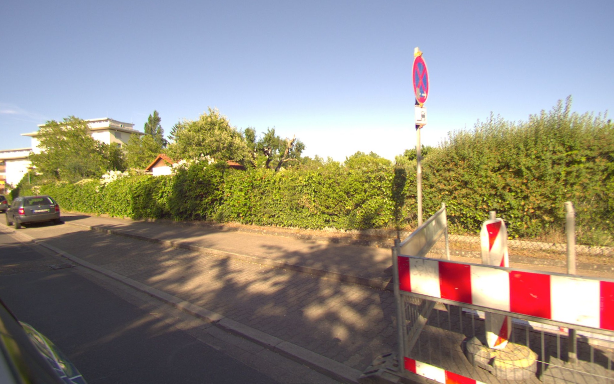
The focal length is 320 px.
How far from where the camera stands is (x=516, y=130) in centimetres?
520

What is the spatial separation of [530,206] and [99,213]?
64.0 feet

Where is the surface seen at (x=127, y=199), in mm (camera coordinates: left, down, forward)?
(7910, 378, 14459)

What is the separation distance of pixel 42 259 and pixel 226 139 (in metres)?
8.13

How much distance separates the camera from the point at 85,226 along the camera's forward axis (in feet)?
44.2

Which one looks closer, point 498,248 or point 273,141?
point 498,248

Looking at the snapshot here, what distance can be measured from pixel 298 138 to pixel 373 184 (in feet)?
48.5

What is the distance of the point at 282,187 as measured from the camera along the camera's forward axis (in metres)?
8.83

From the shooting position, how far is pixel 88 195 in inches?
712

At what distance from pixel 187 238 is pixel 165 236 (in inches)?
42.4

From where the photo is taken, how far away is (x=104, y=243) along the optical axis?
32.0 ft

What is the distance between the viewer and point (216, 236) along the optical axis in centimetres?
889

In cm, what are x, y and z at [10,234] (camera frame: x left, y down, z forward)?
(1236, 179, 1352)

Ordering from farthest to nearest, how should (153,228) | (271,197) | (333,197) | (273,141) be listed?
(273,141)
(153,228)
(271,197)
(333,197)

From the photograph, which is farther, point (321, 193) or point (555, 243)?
point (321, 193)

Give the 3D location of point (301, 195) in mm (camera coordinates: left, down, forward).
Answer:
(27, 106, 8396)

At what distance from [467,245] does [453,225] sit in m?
0.48

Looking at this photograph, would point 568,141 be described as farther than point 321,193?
No

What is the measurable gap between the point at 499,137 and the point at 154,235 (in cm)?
926

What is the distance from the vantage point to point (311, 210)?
814 centimetres

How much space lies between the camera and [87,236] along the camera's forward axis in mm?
11614

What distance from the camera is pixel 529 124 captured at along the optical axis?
217 inches

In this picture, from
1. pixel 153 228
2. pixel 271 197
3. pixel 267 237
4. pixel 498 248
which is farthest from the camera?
pixel 153 228
